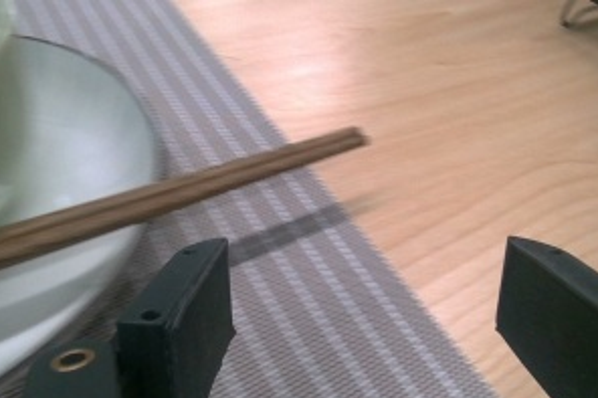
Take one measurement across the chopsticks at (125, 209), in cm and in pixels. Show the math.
True size ≈ 1.1 cm
Edges: (121, 192), (130, 225)
Size in the image = √((130 - 121)² + (225 - 192)²) = 34 px
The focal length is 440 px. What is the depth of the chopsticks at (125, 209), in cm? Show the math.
Depth = focal length · true size / size in the image = 440 · 1.1 / 34 = 14.2 cm
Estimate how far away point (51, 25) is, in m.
0.26
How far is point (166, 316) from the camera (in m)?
0.07
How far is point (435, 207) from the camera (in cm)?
20.3
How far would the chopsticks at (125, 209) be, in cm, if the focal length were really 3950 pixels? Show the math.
Depth = focal length · true size / size in the image = 3950 · 1.1 / 34 = 127.8 cm
